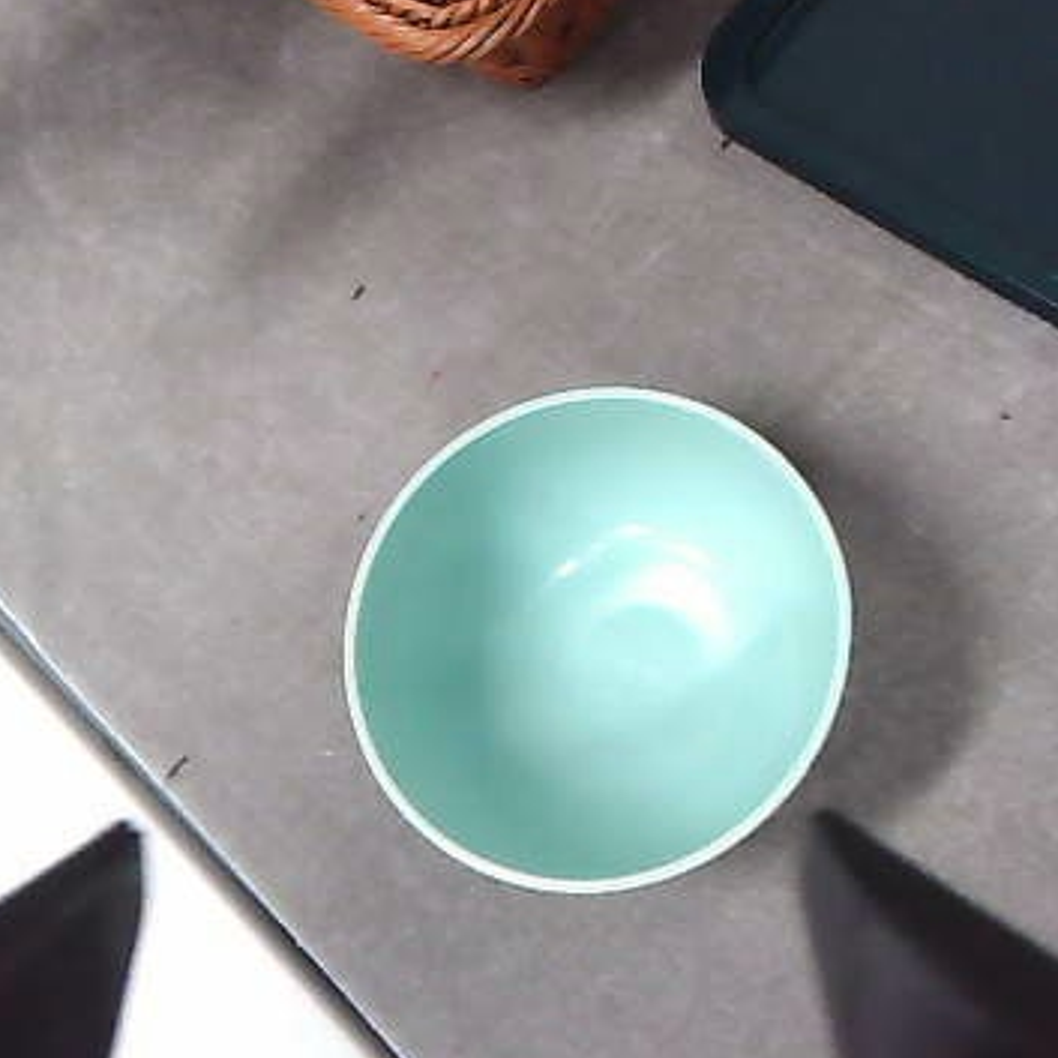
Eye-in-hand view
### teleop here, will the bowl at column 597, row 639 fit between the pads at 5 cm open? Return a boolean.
False

